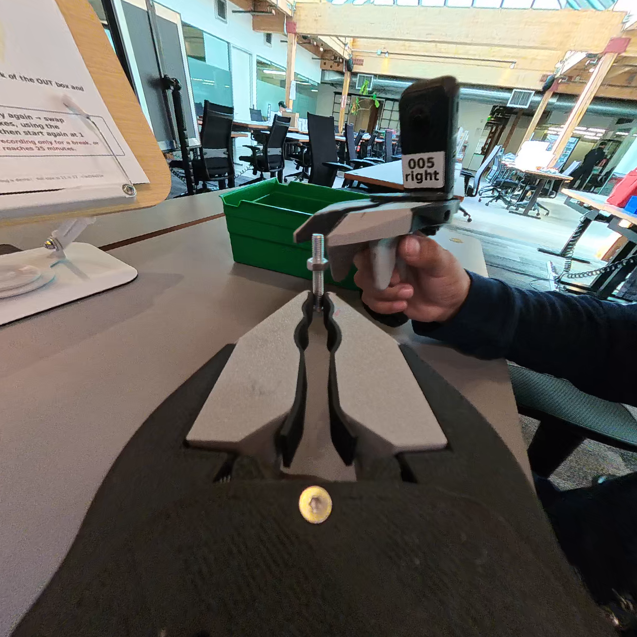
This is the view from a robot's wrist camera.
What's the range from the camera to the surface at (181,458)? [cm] ~6.1 centimeters
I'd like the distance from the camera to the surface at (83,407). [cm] ~20.7 centimeters
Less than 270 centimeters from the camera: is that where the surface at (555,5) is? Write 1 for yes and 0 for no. 0
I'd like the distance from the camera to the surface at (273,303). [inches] ~14.1 inches
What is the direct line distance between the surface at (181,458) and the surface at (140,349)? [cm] ~24.8 centimeters
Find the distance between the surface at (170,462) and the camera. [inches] ~2.4 inches
